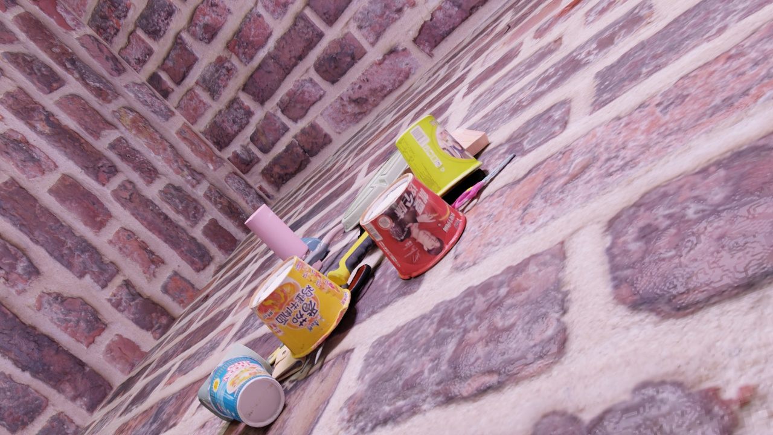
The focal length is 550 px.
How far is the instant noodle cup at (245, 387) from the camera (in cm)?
83.0
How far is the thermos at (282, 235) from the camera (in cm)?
127.7
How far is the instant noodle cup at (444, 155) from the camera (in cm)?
94.0
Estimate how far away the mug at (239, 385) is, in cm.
93.1
